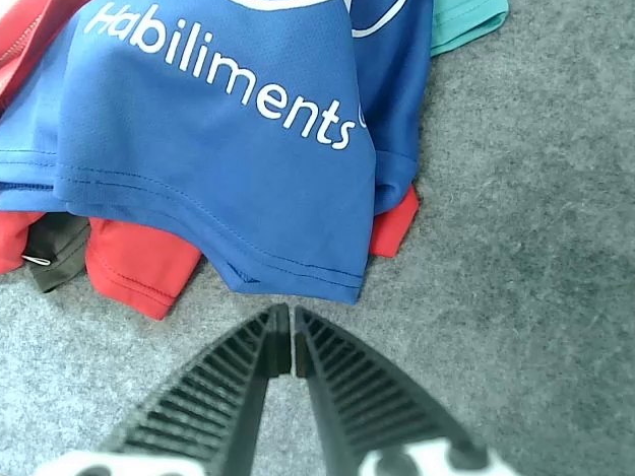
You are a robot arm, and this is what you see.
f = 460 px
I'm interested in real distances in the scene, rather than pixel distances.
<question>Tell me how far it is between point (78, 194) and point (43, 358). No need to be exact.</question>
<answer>about 14 cm</answer>
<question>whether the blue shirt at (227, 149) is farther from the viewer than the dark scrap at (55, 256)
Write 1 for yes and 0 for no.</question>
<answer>0</answer>
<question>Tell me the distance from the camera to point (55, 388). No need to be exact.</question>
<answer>about 29 cm</answer>
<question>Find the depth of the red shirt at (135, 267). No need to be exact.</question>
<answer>about 26 cm</answer>
